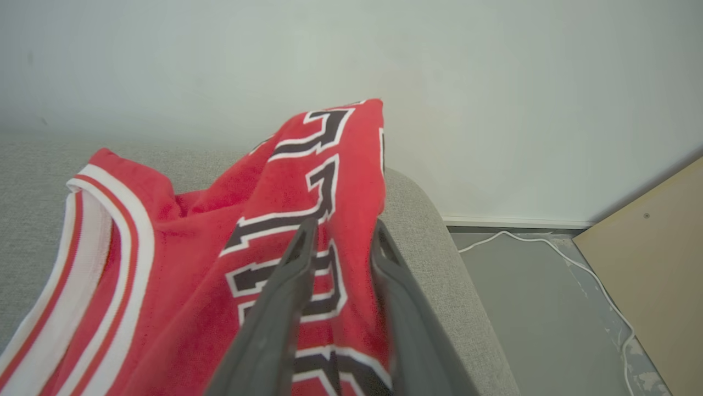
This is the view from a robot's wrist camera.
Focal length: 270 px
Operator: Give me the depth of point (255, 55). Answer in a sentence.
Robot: The estimated depth of point (255, 55) from the camera is 318 millimetres.
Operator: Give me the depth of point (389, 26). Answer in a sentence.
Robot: The estimated depth of point (389, 26) from the camera is 323 millimetres.
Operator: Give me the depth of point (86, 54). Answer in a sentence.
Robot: The estimated depth of point (86, 54) from the camera is 273 millimetres.
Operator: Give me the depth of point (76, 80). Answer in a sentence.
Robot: The estimated depth of point (76, 80) from the camera is 289 millimetres.
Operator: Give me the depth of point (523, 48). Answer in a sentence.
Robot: The estimated depth of point (523, 48) from the camera is 371 millimetres.
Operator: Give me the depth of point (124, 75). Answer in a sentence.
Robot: The estimated depth of point (124, 75) from the camera is 299 millimetres.
